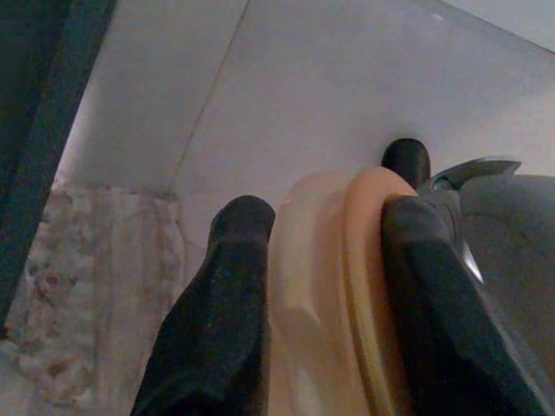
pixel (248, 247) z-depth = 7.2 cm.
depth reading for pixel (157, 107) = 65.9 cm.
front-most of pixel (52, 401), pixel (312, 216) = Pixel (312, 216).
far object pixel (136, 296) vs pixel (383, 388) = Pixel (136, 296).
direct distance pixel (316, 379)–pixel (248, 247) = 2.4 cm.
estimated depth of pixel (316, 379) = 6.6 cm.
distance pixel (136, 296) to pixel (52, 401) = 29.5 cm.
pixel (157, 107) to pixel (312, 216) dist = 62.5 cm.
